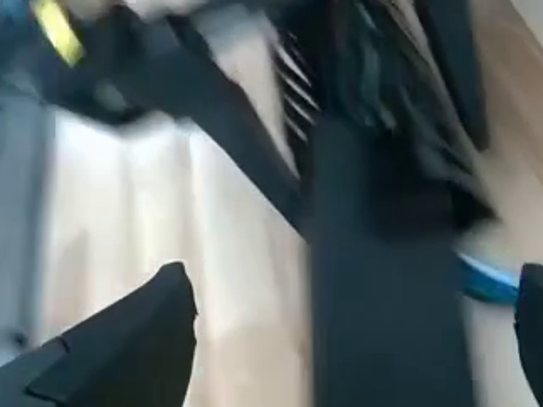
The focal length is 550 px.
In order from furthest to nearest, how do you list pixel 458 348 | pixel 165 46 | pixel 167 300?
pixel 165 46, pixel 458 348, pixel 167 300

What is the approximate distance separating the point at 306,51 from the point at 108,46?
2.62 inches

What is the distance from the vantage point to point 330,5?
182 mm

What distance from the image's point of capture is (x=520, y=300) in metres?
0.099

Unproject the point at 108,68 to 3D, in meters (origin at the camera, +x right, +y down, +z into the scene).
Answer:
(-0.054, -0.045, 0.185)

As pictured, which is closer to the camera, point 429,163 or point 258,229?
point 429,163

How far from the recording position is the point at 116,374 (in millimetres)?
70

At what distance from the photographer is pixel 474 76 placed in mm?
179

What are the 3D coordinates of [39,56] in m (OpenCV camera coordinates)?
(-0.079, -0.050, 0.192)

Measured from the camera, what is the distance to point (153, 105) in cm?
19.3

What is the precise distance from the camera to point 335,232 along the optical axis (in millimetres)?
179

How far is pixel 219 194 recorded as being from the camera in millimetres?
288

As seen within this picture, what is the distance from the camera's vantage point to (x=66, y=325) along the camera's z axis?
32.6 centimetres

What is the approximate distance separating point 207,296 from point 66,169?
214 millimetres

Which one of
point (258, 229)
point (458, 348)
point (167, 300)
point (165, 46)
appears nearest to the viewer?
point (167, 300)

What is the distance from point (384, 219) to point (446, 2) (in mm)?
75

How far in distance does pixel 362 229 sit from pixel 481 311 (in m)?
0.045

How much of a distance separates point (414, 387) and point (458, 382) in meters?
0.013

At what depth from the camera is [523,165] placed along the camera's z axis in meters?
0.187

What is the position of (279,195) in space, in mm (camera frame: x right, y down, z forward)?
(3, -3, 201)

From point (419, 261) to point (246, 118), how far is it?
0.260 ft

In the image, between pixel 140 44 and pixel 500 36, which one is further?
pixel 500 36
